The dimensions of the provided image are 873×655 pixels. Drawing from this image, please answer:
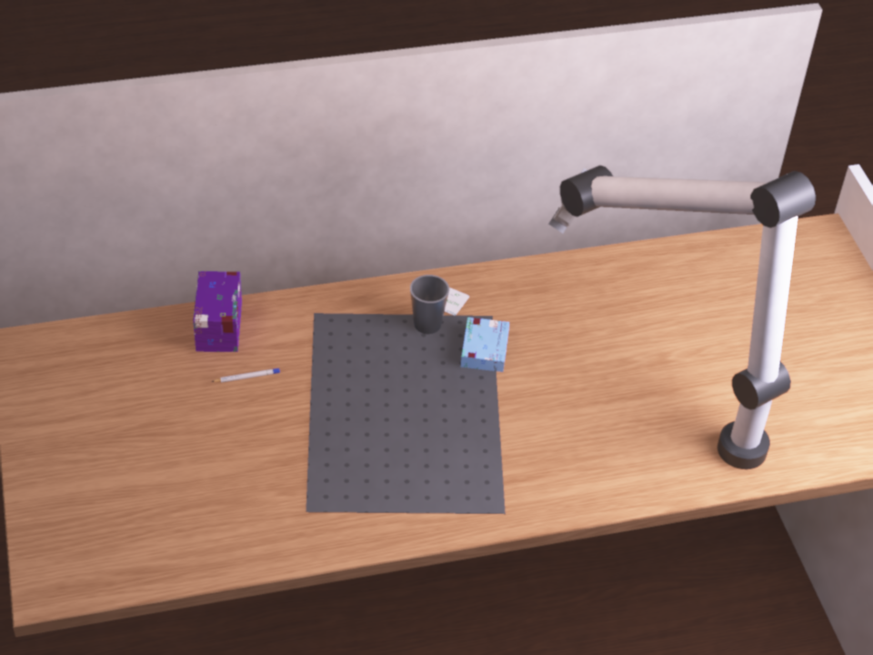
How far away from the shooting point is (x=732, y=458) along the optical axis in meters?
2.56

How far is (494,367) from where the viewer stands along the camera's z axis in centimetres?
268.3

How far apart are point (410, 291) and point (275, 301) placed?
24.7 centimetres

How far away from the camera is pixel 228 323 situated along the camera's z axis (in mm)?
2642

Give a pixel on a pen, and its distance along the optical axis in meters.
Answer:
(247, 375), 2.649 meters

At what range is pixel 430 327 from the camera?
2.72 metres

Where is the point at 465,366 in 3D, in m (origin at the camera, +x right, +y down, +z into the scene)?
(0.047, 0.063, 2.688)

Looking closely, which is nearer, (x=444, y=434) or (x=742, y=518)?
(x=444, y=434)

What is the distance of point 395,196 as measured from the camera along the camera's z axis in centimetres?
307.2

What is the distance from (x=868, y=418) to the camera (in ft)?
8.71

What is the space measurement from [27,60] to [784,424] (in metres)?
2.59

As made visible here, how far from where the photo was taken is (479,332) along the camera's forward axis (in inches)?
106.69

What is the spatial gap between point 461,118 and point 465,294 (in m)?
0.36

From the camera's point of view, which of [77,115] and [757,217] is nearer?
[757,217]

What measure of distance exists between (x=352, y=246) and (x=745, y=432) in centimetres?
93.8

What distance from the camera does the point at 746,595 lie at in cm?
332.9

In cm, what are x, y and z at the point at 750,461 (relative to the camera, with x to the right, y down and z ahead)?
(49.0, 20.9, 255.3)

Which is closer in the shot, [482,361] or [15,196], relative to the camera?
[482,361]

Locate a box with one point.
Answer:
[485,344]
